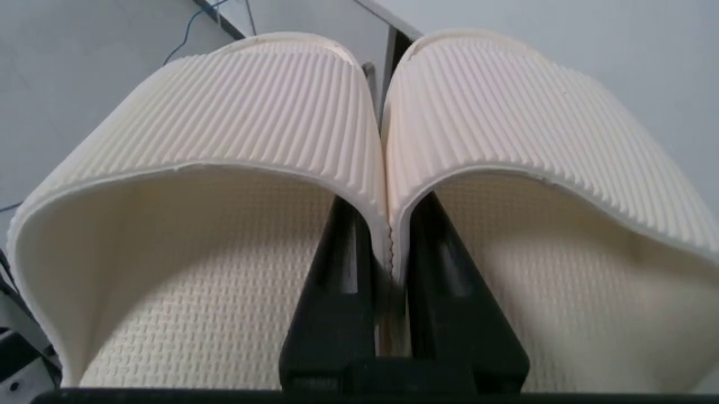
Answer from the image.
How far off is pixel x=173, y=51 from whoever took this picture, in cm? About 146.2 centimetres.
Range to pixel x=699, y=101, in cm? About 30.0 centimetres.
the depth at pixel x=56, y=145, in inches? About 50.4 inches.
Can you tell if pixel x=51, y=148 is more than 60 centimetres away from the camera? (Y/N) Y.
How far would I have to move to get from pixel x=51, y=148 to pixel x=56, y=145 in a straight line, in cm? About 2.1 centimetres.
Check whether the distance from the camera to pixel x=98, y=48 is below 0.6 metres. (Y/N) N.
